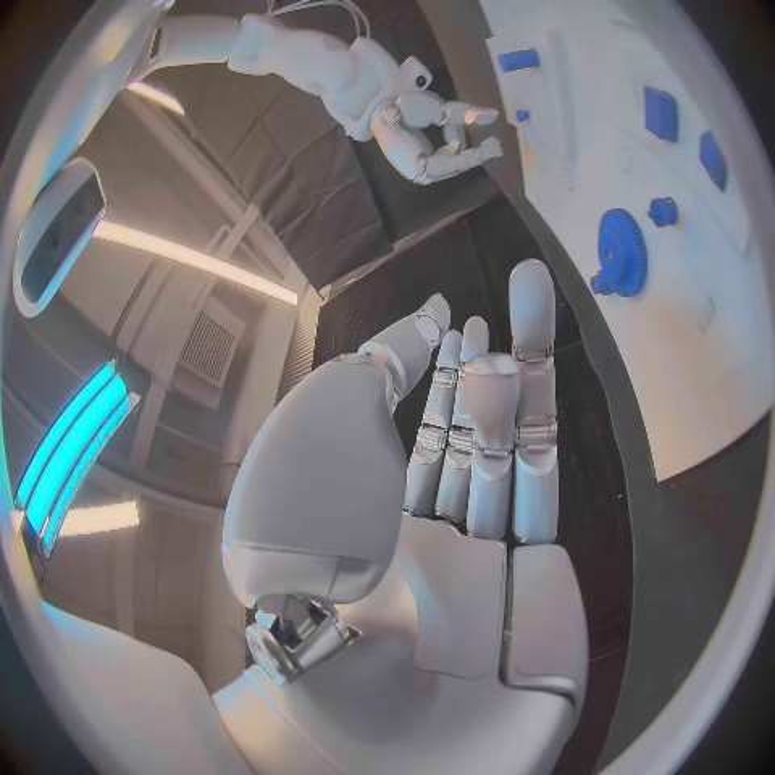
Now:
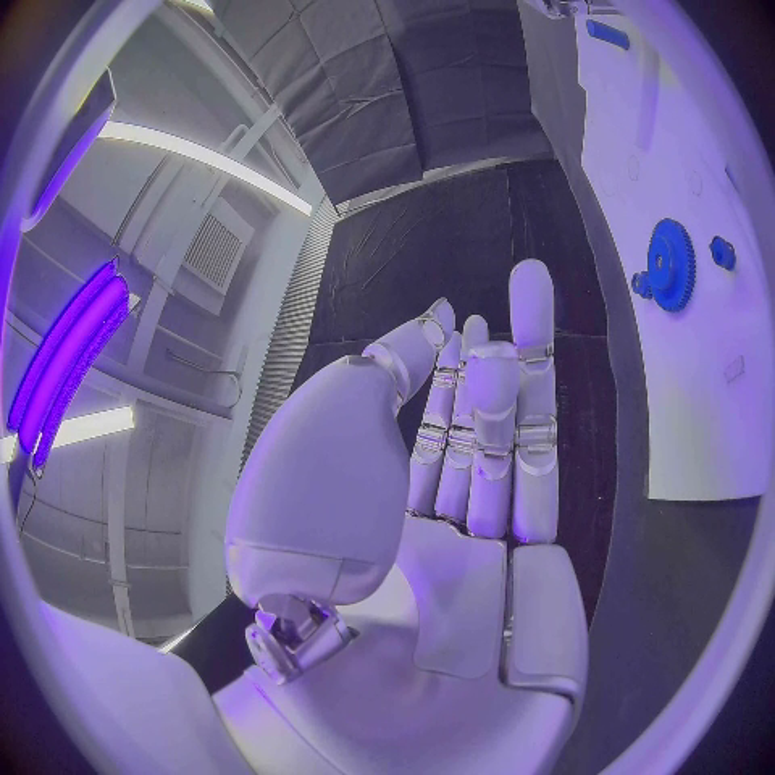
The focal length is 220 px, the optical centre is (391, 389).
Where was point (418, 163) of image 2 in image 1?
[387, 237]
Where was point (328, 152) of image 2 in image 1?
[306, 243]
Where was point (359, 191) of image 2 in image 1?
[338, 273]
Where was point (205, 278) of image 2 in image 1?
[202, 374]
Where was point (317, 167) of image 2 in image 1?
[297, 258]
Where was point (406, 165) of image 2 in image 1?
[376, 242]
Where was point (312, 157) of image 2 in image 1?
[292, 250]
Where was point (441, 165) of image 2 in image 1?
[408, 233]
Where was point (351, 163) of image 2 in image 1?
[327, 249]
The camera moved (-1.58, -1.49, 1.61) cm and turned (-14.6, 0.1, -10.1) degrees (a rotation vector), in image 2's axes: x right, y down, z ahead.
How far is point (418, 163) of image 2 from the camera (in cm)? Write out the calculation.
Match in image 1: (387, 237)
Lens distortion: too large to triangulate
Estimated depth ≈ 94.1 cm
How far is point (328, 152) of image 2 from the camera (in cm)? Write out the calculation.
Match in image 1: (306, 243)
Lens distortion: too large to triangulate
Estimated depth ≈ 90.6 cm
